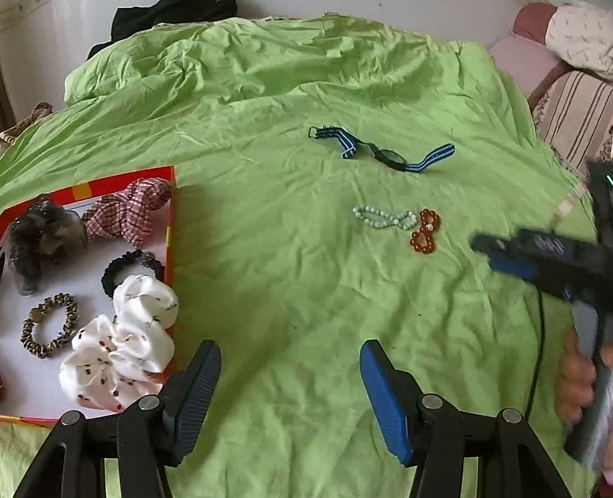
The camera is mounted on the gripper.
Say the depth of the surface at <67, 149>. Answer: 0.364 meters
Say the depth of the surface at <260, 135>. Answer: 0.399 meters
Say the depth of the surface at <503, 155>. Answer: 0.429 meters
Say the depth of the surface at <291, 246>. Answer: 0.255 meters
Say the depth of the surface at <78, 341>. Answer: 0.132 meters
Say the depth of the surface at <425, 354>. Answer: 0.192 meters
